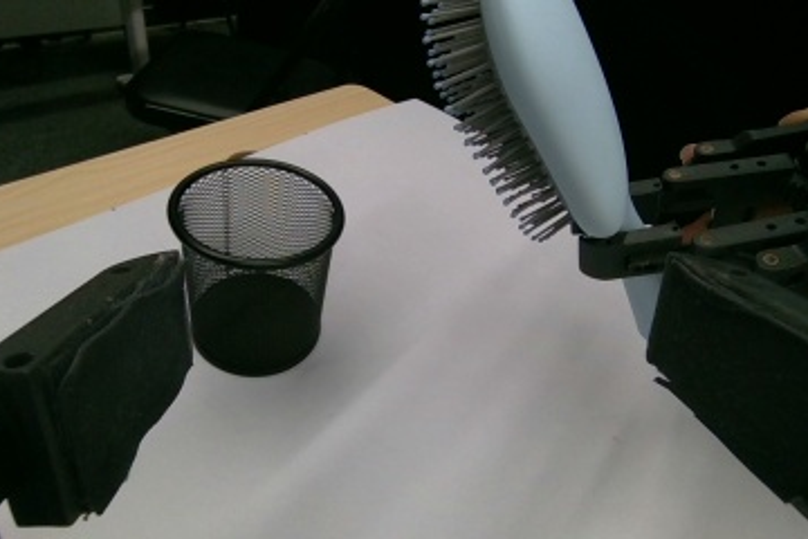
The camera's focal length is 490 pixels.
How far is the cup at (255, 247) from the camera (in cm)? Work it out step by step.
Real size: about 12.8 cm
Opposite edges: (255, 160), (255, 376)
Size in pixels = 376 - 160 = 216 px
Depth = focal length * real size / size in pixels = 490 * 12.8 / 216 = 29.0 cm
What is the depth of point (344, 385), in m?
0.303
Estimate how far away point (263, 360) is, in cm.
28.8
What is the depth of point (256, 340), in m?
0.274
